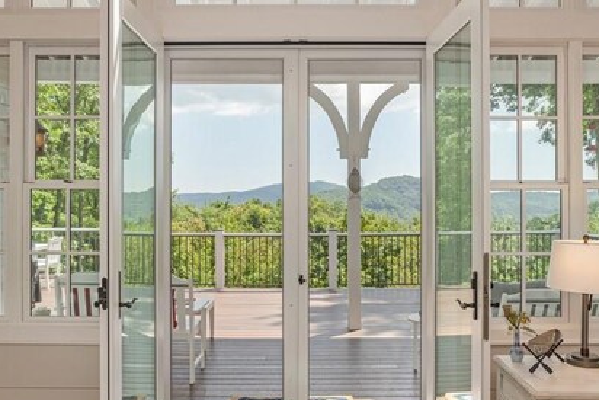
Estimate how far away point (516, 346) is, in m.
2.90
